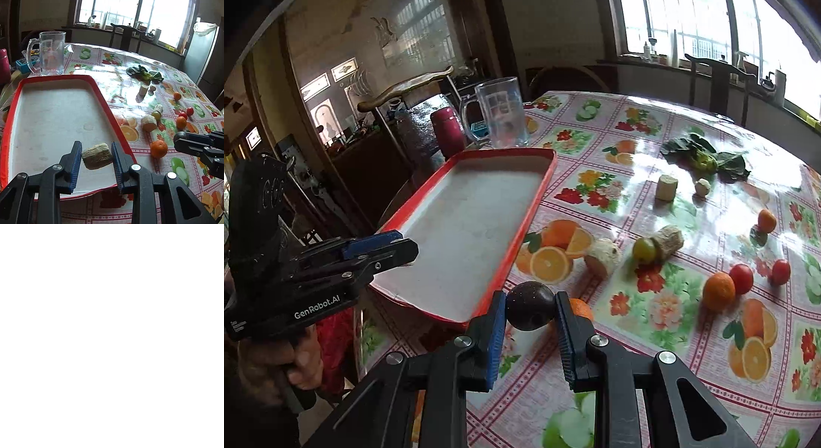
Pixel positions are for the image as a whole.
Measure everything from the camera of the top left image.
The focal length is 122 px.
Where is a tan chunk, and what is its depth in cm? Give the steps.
Location: (97, 156)
Opposite edges: (83, 162), (110, 151)
Size in the image = sqrt((110 - 83)**2 + (162 - 151)**2) = 29 px
Actual size ~ 2.8 cm
Distance = focal length * actual size / size in the image = 122 * 2.8 / 29 = 11.8 cm
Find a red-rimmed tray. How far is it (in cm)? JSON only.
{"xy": [11, 110], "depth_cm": 20.9}
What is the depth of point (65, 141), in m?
0.212
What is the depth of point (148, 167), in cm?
19.6
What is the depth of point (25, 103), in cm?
26.3
